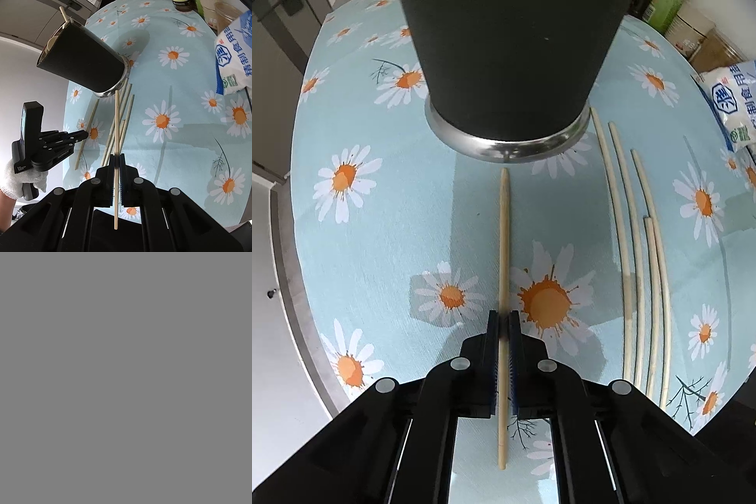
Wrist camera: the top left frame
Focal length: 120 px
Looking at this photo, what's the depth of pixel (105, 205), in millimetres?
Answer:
Around 65 millimetres.
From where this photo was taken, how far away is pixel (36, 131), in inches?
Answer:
The depth is 5.6 inches.
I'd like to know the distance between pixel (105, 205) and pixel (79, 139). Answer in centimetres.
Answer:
Roughly 20.5 centimetres.
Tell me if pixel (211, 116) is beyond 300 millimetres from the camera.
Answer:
No.
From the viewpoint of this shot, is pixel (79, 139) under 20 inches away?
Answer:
Yes.
